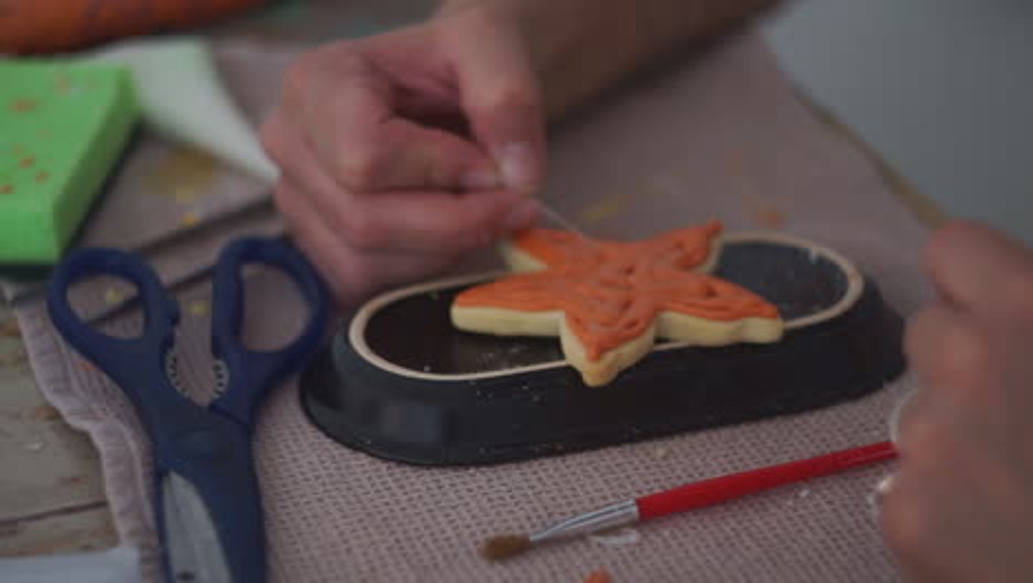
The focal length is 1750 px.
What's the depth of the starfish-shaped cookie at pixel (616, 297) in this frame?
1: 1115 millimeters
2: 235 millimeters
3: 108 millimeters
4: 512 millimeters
4
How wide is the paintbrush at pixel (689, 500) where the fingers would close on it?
6 millimeters
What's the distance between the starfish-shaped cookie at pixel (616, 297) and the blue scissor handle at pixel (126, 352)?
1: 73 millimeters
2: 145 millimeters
2
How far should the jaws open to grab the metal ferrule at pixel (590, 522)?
5 millimeters
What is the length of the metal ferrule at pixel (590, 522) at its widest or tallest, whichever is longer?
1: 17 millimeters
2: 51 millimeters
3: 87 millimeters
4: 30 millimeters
4
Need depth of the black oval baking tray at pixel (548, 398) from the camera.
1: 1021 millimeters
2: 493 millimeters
2
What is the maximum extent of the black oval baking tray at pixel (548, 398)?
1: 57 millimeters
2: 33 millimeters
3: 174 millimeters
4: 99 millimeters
3
